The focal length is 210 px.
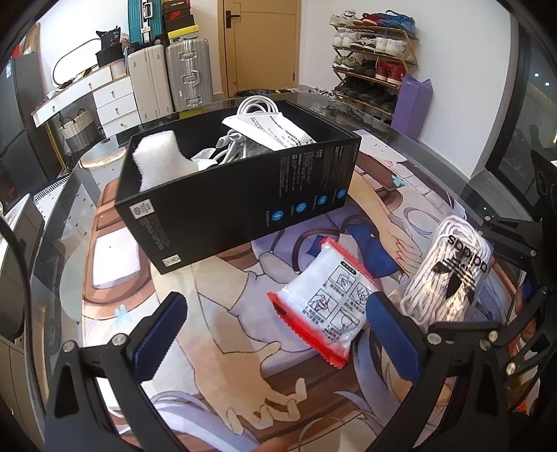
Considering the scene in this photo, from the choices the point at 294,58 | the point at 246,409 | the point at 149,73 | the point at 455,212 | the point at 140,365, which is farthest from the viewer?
the point at 294,58

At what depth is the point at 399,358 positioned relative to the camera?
0.068 meters

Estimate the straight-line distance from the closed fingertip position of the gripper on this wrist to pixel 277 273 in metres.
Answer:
0.023

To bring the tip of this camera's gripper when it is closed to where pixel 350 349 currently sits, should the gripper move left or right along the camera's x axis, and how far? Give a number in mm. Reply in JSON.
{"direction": "right", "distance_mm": 47}

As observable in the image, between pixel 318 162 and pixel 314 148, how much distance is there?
0.043 ft

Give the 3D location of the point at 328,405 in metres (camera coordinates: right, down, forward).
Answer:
(0.030, 0.102, 0.092)

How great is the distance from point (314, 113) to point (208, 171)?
13.0 centimetres

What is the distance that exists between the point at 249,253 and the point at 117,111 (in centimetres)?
188.8

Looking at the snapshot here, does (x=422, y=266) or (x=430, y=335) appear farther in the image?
(x=422, y=266)

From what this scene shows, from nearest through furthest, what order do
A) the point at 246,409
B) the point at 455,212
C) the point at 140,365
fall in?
the point at 140,365 < the point at 246,409 < the point at 455,212

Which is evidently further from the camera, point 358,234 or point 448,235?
point 358,234

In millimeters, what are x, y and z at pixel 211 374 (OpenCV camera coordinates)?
(-40, 87, 104)

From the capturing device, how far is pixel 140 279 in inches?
5.65

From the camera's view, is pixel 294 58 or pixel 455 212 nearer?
pixel 455 212

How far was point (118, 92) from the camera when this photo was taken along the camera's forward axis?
1.052 m

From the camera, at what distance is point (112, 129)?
1234mm

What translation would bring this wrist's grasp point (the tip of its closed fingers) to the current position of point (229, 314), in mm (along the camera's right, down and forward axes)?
(-31, 21, 1)

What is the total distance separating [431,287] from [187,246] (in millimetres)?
173

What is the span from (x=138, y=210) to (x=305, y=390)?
0.464 ft

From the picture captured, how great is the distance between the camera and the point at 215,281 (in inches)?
5.81

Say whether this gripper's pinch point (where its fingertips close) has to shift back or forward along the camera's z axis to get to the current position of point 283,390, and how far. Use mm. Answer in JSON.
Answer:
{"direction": "back", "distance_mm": 31}

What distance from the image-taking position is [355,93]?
1345 millimetres

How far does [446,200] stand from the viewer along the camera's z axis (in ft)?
0.726

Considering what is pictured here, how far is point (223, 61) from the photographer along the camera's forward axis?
5.387 ft

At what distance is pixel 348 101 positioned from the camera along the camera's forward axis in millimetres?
1571

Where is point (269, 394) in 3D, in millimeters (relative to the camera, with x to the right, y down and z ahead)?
(-4, 95, 98)

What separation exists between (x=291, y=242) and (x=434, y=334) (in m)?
0.126
